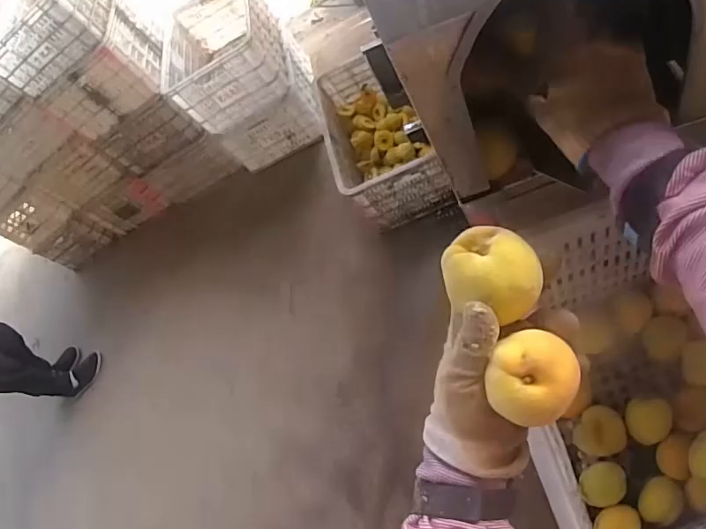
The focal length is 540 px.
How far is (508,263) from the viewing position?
311 mm

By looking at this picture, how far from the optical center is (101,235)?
233.3 cm

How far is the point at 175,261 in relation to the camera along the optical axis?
2155 mm

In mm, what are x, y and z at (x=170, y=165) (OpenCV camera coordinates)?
(-716, -396, 2017)

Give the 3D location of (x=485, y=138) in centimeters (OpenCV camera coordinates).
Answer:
(11.0, -11.1, 45.3)

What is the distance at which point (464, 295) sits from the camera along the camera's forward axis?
320 millimetres

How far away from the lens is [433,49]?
0.295 meters

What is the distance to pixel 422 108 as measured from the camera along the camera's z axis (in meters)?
0.339

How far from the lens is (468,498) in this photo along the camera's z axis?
0.318 meters

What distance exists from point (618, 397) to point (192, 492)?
1.524m

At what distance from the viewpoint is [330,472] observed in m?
1.477

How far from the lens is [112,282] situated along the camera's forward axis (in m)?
2.314

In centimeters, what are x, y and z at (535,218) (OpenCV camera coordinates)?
(16.0, -4.3, 46.5)
